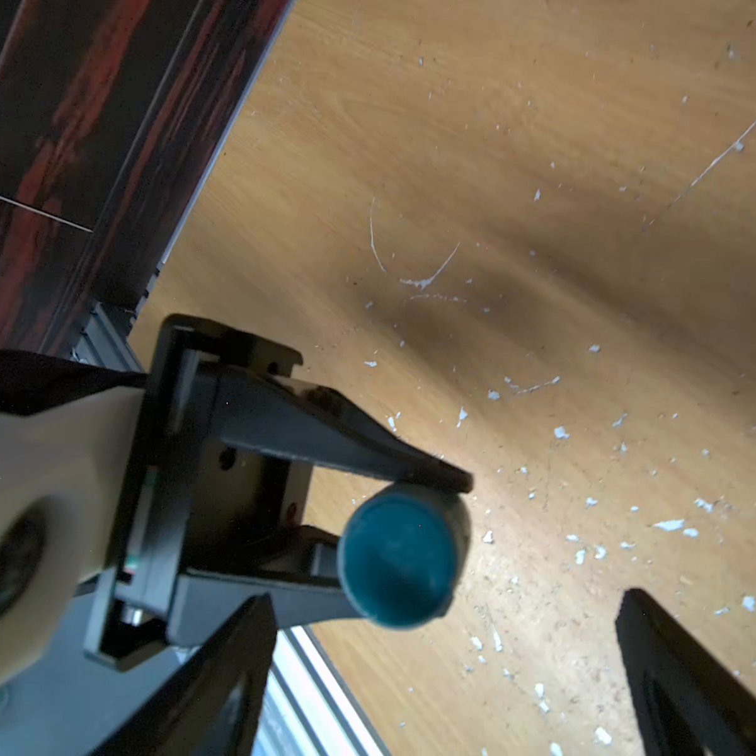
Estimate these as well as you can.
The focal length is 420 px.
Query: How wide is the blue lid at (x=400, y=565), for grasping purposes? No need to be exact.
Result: 1 inch
